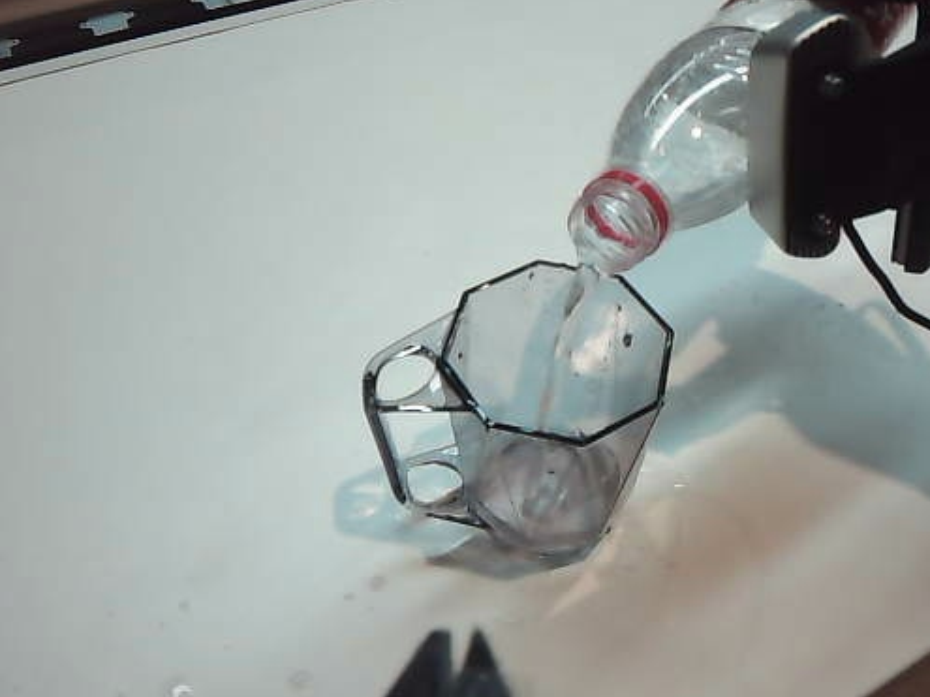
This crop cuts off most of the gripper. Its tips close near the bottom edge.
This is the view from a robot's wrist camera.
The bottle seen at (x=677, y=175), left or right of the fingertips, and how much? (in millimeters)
Right: 54 mm
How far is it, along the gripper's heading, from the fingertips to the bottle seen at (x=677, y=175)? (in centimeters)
Around 21.3 cm
